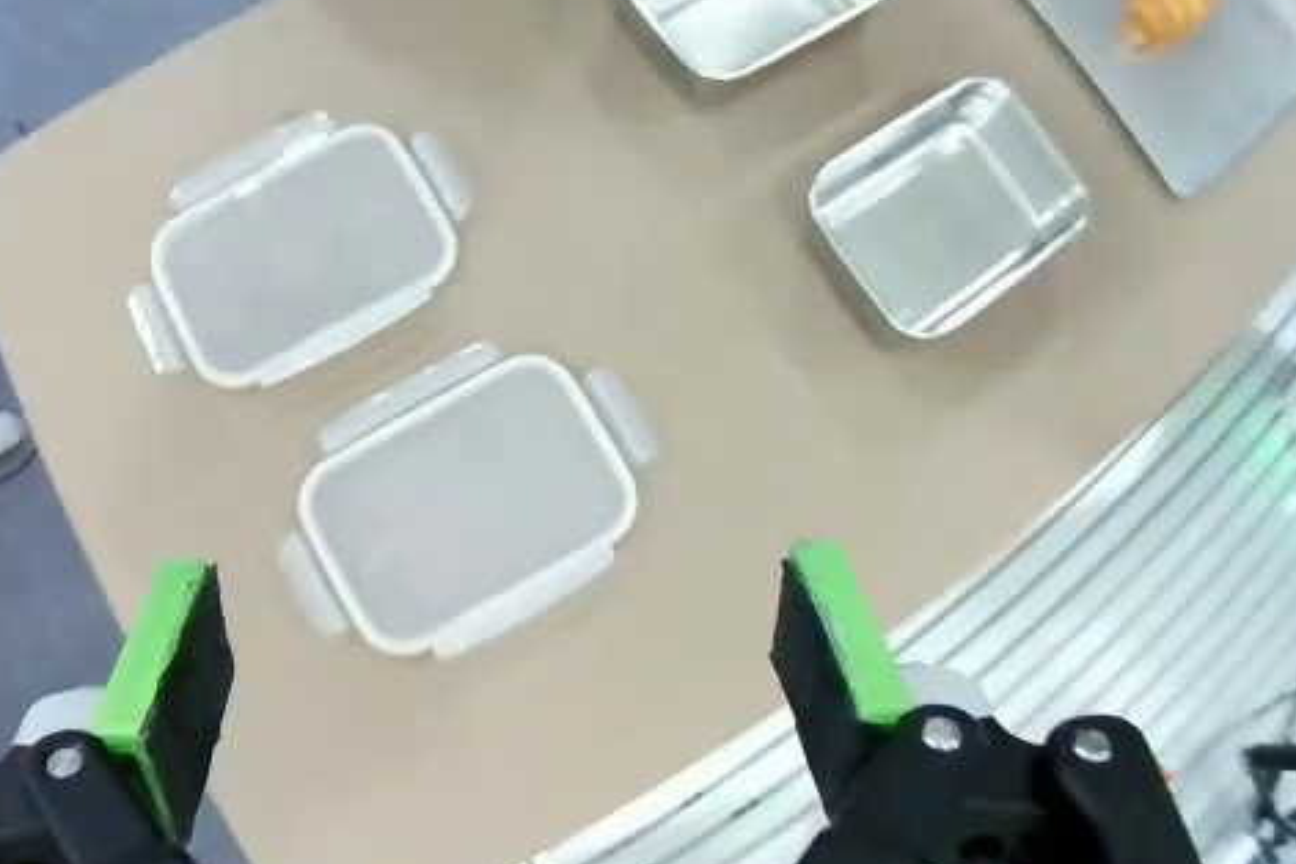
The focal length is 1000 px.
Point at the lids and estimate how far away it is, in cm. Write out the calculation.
Pixel: (466, 491)
Endpoints: (297, 592), (635, 408)
Size in pixels = √((635 - 297)² + (592 - 408)²) = 385 px
Actual size ≈ 23.6 cm
Depth = focal length × actual size / size in pixels = 1000 × 23.6 / 385 = 61.3 cm
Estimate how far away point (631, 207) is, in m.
0.65
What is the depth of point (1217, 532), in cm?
70.5
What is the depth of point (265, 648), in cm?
57.1
